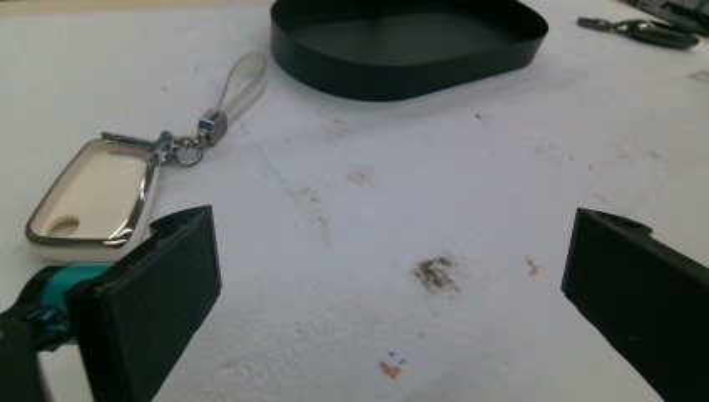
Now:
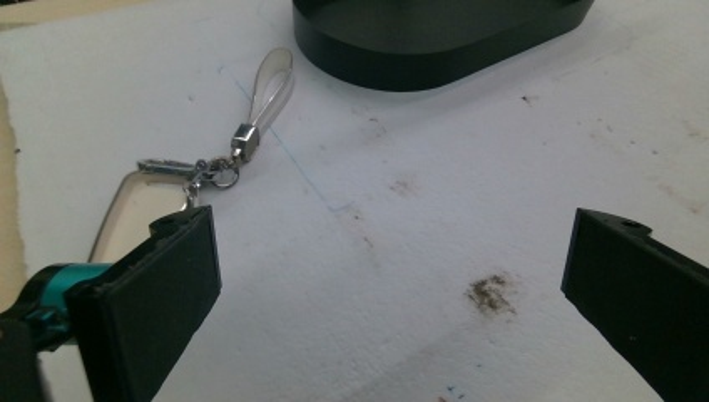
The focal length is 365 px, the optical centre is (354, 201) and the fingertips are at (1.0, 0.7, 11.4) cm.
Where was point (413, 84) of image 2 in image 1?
[378, 95]
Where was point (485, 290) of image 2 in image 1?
[432, 269]
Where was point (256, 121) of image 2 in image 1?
[225, 108]
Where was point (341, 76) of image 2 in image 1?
[311, 83]
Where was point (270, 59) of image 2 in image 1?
[243, 62]
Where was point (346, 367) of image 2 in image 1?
[290, 330]
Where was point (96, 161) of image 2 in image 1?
[58, 132]
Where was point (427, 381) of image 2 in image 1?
[369, 346]
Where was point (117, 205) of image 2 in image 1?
[73, 169]
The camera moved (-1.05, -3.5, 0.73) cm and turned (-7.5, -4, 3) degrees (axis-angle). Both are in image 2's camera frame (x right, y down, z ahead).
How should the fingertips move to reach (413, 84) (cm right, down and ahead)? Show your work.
In image 1: (378, 95)
Lens distortion: small
With the camera's turn undone = (378, 95) rotated by (7.5, 4, -3) degrees = (398, 38)
Shift in y = 38 - 84 = -46 px
Pixels from centre = 38 - 201 = -163 px
Depth = (focal length × move down - pixels from centre × move ahead) / shift = (365 × (-3.5) - (-163) × 0.73) / (-46) = (-1277.5 - (-118.99)) / (-46) = -1158.51 / (-46) = 25.2 cm
Right of the camera = (x - centre x) × depth / focal length = (413 - 354) × 25.2 / 365 = 4.1 cm
Down from the camera = (y - centre y) × depth / focal length = (84 - 201) × 25.2 / 365 = -8.1 cm
Offset = (right, down, depth) - fingertips = (4.1, -8.1, 25.2) - (1.0, 0.7, 11.4) = (3.1, -8.8, 13.8) cm
Is that point where the fingertips would close? no
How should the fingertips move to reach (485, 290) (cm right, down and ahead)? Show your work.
In image 1: (432, 269)
Lens distortion: small
With the camera's turn undone = (432, 269) rotated by (7.5, 4, -3) degrees = (460, 216)
Shift in y = 216 - 290 = -74 px
Pixels from centre = 216 - 201 = 15 px
Depth = (focal length × move down - pixels from centre × move ahead) / shift = (365 × (-3.5) - 15 × 0.73) / (-74) = (-1277.5 - 10.95) / (-74) = -1288.45 / (-74) = 17.4 cm
Right of the camera = (x - centre x) × depth / focal length = (485 - 354) × 17.4 / 365 = 6.2 cm
Down from the camera = (y - centre y) × depth / focal length = (290 - 201) × 17.4 / 365 = 4.2 cm
Offset = (right, down, depth) - fingertips = (6.2, 4.2, 17.4) - (1.0, 0.7, 11.4) = (5.2, 3.5, 6.0) cm
Is that point where the fingertips would close? no
